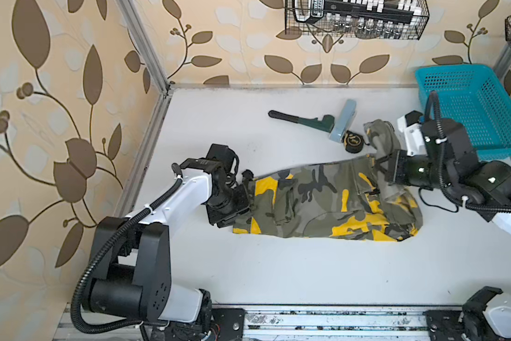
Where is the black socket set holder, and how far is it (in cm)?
(310, 3), 86.6 cm
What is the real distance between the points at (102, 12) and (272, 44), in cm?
48.6
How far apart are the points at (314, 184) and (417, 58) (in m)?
0.58
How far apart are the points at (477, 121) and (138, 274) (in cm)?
106.3
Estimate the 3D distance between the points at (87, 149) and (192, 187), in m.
0.46
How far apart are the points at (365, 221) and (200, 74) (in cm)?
77.4
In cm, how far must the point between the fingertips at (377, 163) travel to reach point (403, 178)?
10.3
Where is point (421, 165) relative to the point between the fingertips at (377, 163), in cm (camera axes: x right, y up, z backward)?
5.3, 1.2, 12.7
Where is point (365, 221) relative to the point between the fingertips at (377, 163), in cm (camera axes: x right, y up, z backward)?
-0.3, -16.3, -12.8
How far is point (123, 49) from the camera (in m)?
1.06
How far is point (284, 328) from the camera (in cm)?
76.8
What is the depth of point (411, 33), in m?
0.89
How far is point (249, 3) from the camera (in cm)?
101.5
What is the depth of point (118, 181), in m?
1.00
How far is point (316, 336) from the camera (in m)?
0.75
